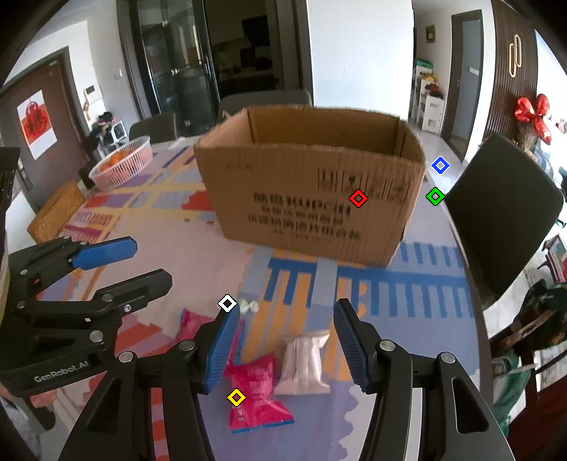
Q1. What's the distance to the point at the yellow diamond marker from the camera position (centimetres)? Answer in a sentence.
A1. It's 14.7 cm away.

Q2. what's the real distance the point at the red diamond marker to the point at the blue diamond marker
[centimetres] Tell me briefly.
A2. Best guess: 241.1 cm.

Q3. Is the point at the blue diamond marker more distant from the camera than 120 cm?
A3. Yes.

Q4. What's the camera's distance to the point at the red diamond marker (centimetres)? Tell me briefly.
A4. Estimated at 18.4 cm.

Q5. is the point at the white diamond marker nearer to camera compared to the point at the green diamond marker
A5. Yes.

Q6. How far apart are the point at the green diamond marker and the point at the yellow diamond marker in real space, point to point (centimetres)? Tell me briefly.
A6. About 43.5 cm apart.

